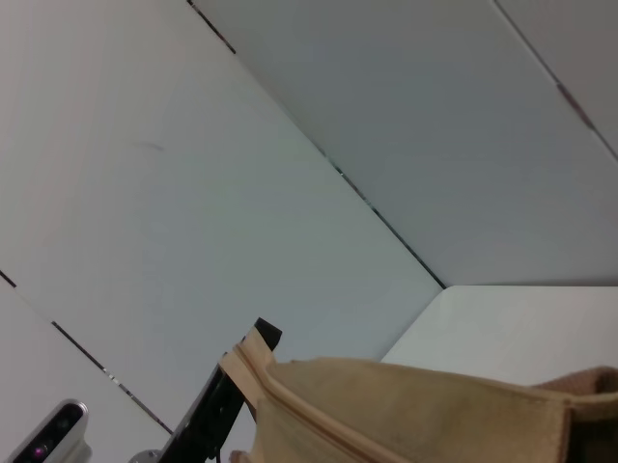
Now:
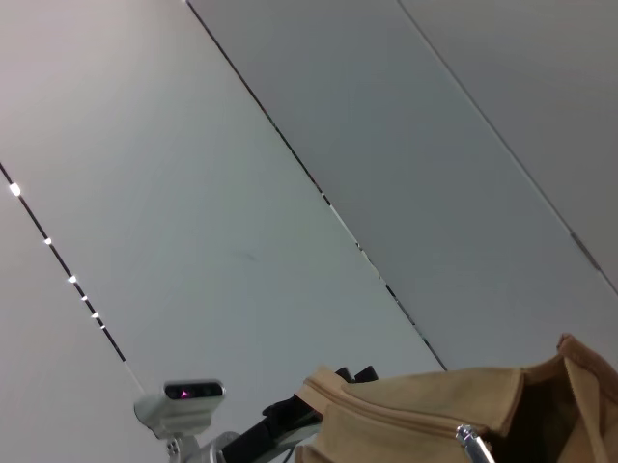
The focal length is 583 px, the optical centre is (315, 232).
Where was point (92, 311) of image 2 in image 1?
out of view
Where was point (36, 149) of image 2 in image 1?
out of view
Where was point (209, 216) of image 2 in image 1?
[91, 101]
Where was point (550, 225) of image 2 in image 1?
[527, 74]
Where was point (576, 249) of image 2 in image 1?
[562, 103]
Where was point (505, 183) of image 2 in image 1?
[465, 22]
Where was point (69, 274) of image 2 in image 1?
out of view
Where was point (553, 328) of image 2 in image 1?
[528, 196]
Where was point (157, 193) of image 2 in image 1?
[15, 80]
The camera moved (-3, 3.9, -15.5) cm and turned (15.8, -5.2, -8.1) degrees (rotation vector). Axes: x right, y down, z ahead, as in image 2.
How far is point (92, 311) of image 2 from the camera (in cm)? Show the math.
In image 1: out of view, so can't triangulate
Estimated depth ≈ 85.8 cm
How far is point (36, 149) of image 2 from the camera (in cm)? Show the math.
In image 1: out of view, so can't triangulate
Estimated depth ≈ 89.7 cm
